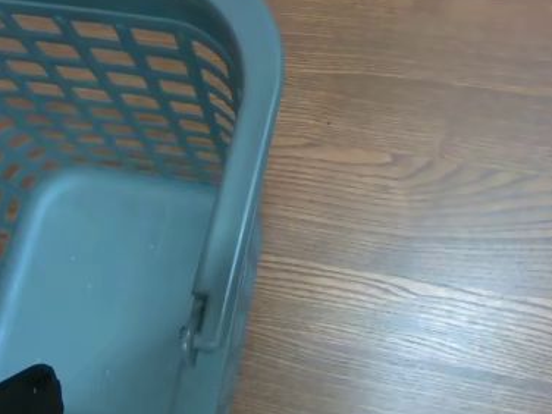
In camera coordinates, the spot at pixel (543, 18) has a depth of 50.3 centimeters.
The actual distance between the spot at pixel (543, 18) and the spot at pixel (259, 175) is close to 47.2 centimeters.
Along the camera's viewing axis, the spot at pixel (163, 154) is 42.2 centimeters out.
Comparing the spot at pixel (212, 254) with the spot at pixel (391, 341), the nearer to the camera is the spot at pixel (212, 254).
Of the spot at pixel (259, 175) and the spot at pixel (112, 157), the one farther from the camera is the spot at pixel (112, 157).
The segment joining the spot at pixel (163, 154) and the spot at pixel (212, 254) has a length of 26.2 centimeters.
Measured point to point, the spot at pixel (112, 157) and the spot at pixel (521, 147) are 39.7 centimeters apart.
